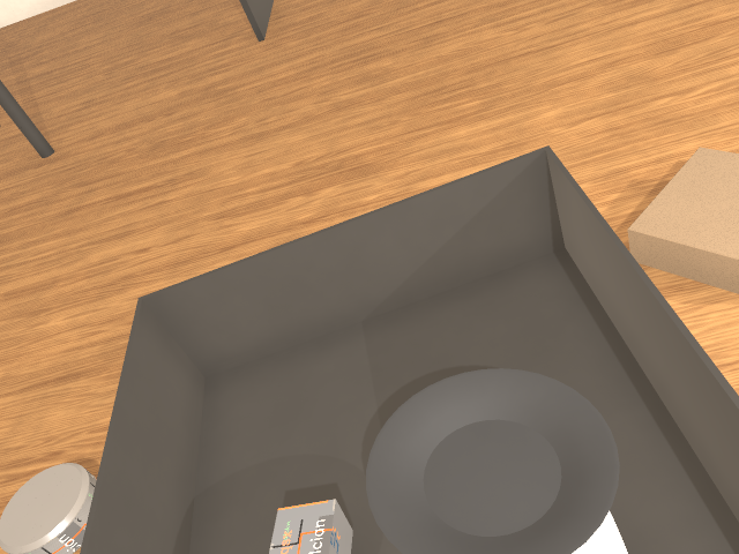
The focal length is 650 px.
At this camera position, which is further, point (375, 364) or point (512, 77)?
point (512, 77)

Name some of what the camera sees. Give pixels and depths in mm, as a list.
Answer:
- box (733, 221): 539 mm
- can (49, 513): 577 mm
- plate (493, 468): 400 mm

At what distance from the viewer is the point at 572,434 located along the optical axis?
15.60 inches

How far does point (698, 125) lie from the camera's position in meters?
0.72

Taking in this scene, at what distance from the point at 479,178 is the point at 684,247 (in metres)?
0.18

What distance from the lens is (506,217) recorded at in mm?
612

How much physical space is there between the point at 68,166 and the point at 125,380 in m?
0.88

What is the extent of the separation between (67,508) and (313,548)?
264 millimetres

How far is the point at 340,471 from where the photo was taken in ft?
1.78

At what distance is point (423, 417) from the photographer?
0.43m

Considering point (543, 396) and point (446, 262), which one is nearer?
point (543, 396)

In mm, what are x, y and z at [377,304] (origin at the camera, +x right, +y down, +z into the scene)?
(8, 27, 656)

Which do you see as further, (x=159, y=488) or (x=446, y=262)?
(x=446, y=262)

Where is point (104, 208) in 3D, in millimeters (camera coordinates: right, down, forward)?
(-427, -111, 1088)

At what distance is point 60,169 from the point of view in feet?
4.22

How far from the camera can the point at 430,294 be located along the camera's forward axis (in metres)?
0.66

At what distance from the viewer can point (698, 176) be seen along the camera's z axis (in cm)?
59.6

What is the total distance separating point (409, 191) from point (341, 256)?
23.7 centimetres
